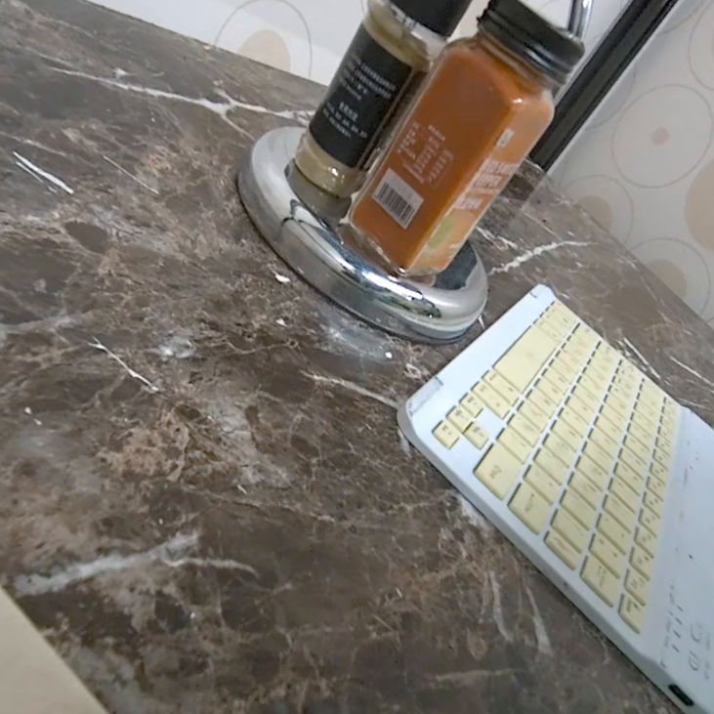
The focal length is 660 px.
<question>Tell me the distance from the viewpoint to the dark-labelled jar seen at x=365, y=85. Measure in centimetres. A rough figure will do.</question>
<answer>29 cm</answer>
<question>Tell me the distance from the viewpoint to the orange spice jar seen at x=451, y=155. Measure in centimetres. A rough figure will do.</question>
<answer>27 cm</answer>
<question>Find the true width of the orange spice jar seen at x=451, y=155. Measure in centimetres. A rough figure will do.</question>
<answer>5 cm</answer>
